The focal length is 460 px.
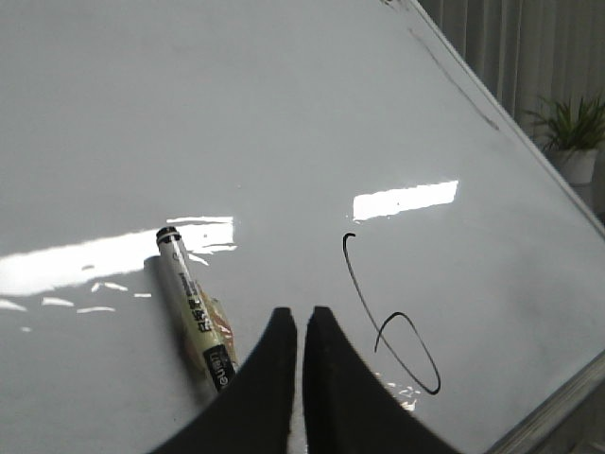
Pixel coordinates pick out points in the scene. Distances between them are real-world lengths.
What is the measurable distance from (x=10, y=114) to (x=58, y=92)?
0.129 feet

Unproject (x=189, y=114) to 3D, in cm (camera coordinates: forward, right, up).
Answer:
(37.4, -9.1, 7.5)

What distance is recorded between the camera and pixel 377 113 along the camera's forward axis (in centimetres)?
51.1

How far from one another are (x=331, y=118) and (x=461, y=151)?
7.18 inches

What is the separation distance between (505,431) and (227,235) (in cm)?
24.7

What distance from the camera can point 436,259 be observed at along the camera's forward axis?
0.41 meters

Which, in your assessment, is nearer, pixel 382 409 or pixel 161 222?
pixel 382 409

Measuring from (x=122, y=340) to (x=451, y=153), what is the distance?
16.28 inches

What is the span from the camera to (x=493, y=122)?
2.115 ft

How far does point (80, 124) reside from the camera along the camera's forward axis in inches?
12.53

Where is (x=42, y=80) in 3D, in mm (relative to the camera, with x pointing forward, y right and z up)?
(324, -180, 88)

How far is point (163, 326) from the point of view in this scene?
0.27m

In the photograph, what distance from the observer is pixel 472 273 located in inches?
16.84

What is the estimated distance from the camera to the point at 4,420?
0.21 metres

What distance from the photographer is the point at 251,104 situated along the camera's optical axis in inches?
16.52

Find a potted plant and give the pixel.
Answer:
(567,132)

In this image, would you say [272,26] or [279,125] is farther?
[272,26]

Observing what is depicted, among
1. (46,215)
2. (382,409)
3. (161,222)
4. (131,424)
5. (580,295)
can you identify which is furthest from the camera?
(580,295)

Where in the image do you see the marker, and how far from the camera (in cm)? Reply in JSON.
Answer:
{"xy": [194, 307], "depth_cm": 26.2}
